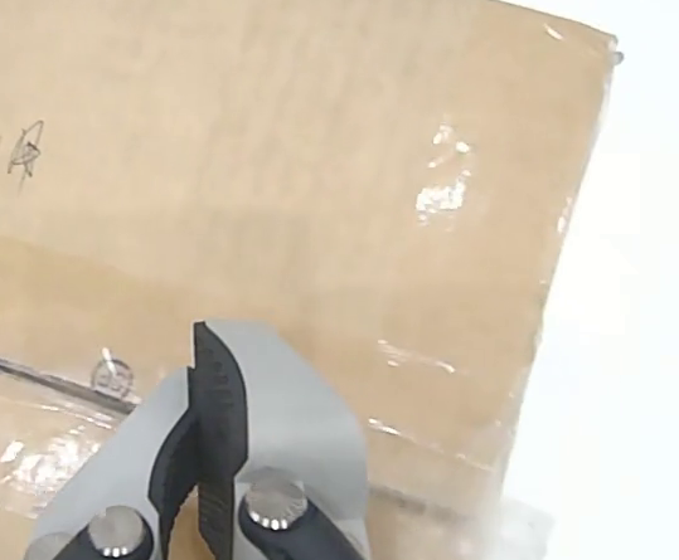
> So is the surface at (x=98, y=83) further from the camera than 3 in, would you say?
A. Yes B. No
A. Yes
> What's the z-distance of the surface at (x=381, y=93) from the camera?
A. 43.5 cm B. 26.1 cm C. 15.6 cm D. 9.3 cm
C. 15.6 cm
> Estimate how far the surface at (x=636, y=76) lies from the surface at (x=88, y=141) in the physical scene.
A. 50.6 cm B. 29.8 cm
B. 29.8 cm
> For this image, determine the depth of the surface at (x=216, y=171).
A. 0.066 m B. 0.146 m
B. 0.146 m
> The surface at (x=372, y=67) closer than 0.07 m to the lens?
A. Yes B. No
B. No
